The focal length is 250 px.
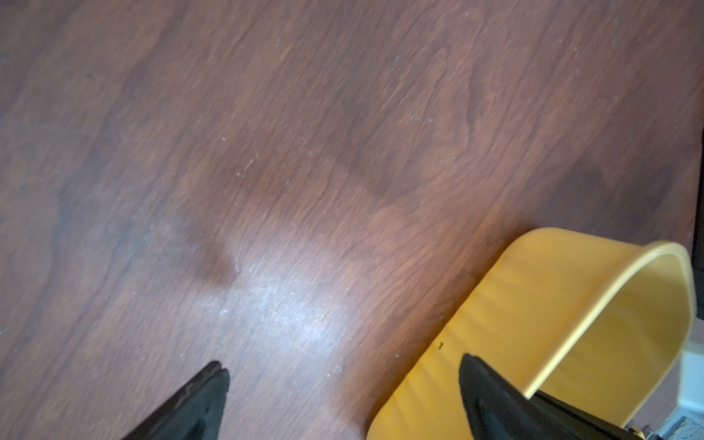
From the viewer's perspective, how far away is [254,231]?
115mm

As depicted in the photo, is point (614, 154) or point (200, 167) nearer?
point (200, 167)

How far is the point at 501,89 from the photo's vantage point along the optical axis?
139mm

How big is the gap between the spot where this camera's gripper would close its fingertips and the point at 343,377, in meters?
0.083

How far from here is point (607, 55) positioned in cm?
15.8

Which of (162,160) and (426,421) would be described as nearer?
(162,160)

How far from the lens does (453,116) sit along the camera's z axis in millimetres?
134

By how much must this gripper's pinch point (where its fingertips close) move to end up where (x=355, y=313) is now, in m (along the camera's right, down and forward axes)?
(0.004, 0.002, 0.056)

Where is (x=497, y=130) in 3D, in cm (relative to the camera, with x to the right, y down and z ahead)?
(8.9, -5.1, 14.7)

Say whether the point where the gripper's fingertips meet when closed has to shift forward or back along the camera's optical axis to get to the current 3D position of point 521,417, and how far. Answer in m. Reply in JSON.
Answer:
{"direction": "back", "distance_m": 0.030}

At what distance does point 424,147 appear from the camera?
133 millimetres

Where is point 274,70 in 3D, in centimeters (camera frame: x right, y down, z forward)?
(-3.0, -5.7, 9.9)

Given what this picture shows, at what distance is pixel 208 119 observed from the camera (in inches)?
3.82

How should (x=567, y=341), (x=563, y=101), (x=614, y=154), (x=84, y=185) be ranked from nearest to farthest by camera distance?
(x=84, y=185)
(x=567, y=341)
(x=563, y=101)
(x=614, y=154)

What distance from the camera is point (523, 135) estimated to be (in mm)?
154

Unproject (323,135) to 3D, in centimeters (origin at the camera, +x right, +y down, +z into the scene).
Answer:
(-1.1, -3.7, 11.3)

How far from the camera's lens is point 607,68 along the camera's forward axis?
161mm

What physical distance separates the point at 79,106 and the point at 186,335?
0.096 metres

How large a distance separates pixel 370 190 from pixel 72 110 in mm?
117

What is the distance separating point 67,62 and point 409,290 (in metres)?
0.178

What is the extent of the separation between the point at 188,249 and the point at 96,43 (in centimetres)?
7.3

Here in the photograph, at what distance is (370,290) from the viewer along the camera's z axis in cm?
15.0

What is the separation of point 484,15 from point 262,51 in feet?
0.360

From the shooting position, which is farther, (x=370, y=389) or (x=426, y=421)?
(x=370, y=389)

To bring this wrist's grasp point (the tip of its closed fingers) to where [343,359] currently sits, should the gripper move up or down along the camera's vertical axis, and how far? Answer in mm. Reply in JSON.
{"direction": "down", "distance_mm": 32}

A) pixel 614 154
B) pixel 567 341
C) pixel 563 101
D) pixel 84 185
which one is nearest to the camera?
pixel 84 185

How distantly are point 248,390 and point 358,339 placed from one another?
6.9 cm
